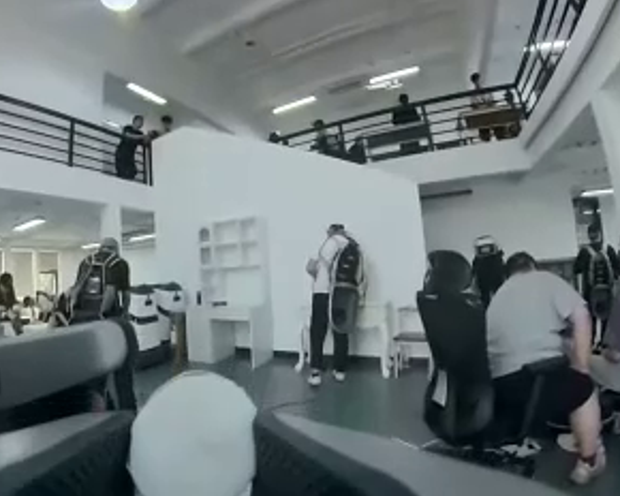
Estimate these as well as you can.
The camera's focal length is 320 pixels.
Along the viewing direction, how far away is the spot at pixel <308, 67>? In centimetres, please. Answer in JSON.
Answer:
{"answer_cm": 750.6}
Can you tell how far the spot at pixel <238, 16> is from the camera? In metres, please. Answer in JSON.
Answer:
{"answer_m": 5.554}
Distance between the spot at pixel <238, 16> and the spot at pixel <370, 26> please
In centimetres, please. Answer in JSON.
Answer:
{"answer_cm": 272.8}
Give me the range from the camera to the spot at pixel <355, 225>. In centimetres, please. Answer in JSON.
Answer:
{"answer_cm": 403.6}
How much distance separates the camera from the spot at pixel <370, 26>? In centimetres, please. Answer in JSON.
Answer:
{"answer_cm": 623.8}
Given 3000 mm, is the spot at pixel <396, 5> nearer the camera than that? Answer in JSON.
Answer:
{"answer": false}
